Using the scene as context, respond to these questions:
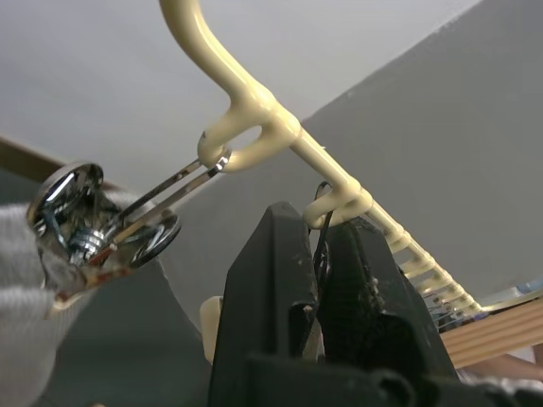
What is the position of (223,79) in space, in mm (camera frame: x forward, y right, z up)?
(73, -9, 24)

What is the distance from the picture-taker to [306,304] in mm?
63

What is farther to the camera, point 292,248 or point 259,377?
point 292,248

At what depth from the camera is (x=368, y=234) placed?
80mm

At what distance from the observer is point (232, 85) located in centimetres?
7.4

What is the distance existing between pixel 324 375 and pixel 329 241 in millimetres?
39

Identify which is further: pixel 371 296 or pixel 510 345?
pixel 510 345

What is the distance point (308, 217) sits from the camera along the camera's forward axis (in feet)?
0.315

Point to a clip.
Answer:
[100, 223]

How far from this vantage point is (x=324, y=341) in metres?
0.075

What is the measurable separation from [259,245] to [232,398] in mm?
29

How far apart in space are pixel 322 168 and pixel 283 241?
22 millimetres

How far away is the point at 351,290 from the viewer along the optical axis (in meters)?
0.071

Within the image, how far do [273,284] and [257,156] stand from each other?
32 millimetres

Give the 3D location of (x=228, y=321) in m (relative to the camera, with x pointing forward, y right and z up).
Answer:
(0.066, -0.008, -0.021)

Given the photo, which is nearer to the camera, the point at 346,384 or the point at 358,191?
the point at 346,384

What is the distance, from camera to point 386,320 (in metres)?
0.062

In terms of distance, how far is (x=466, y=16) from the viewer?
704 millimetres
